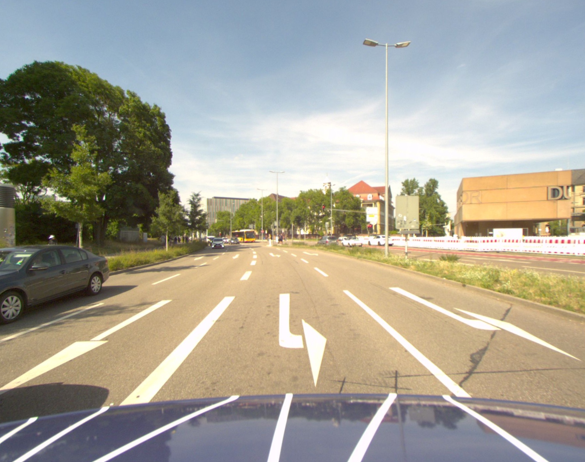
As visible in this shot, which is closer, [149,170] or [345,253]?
[345,253]

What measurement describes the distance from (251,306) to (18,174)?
38797mm

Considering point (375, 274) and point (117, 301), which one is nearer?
point (117, 301)

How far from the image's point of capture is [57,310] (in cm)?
737

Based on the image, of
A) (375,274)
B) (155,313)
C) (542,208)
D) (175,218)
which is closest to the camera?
(155,313)

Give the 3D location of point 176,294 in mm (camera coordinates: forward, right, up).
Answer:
(8976, -3445, -1896)

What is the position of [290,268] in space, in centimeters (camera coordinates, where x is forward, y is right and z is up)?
(1541, -12, -189)

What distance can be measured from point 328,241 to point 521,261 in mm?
21769

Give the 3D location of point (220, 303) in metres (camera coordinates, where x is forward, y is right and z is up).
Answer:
(7.57, -1.81, -1.83)

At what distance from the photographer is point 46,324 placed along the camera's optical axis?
20.0 feet

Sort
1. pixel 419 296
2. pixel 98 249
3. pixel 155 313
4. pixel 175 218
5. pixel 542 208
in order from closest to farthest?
pixel 155 313 → pixel 419 296 → pixel 175 218 → pixel 98 249 → pixel 542 208

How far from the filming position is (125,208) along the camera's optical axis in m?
30.6

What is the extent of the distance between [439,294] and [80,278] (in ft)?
30.6

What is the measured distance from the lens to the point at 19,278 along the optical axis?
6.06 m

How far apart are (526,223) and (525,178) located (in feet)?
20.0

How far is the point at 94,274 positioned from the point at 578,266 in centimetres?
1948

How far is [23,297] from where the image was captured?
604 cm

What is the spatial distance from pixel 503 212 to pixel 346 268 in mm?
26585

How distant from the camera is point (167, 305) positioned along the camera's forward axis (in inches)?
300

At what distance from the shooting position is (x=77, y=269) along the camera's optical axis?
7.81 m

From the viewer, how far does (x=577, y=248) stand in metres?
17.7

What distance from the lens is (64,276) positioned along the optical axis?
7.26 meters

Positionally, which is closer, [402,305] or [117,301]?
[402,305]
